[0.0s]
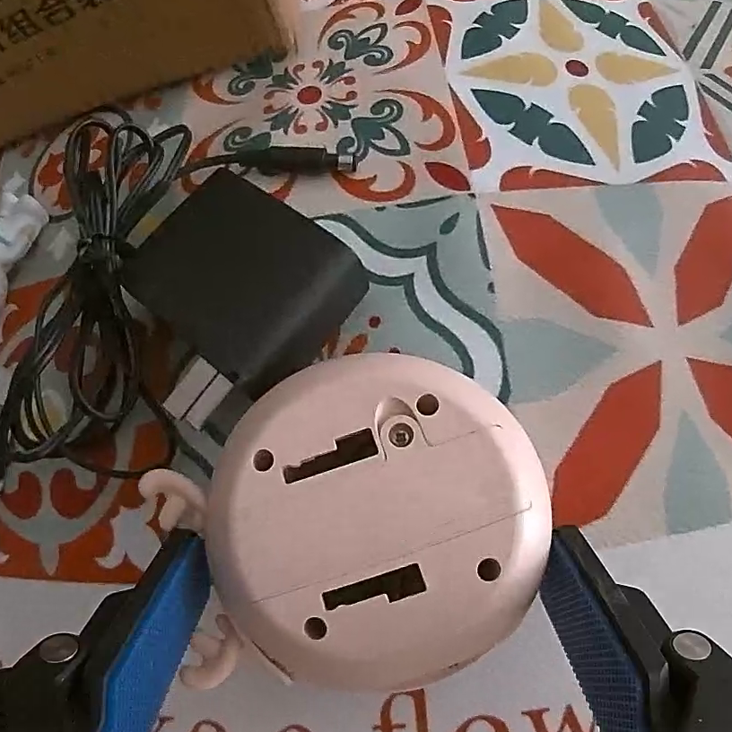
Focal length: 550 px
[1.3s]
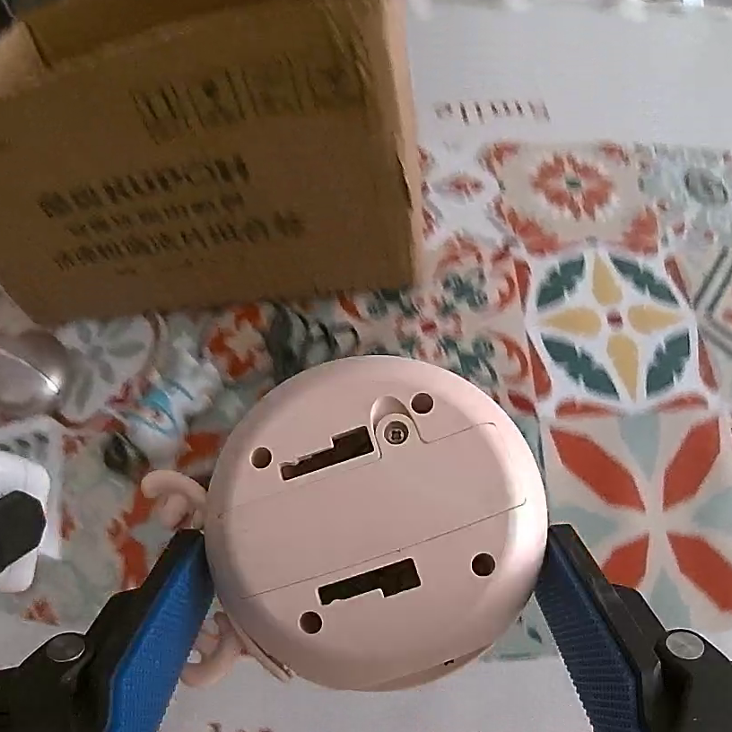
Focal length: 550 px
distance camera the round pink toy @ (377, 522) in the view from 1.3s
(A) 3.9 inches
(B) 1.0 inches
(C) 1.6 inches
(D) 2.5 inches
A
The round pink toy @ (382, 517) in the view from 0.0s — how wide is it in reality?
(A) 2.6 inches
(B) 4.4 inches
A
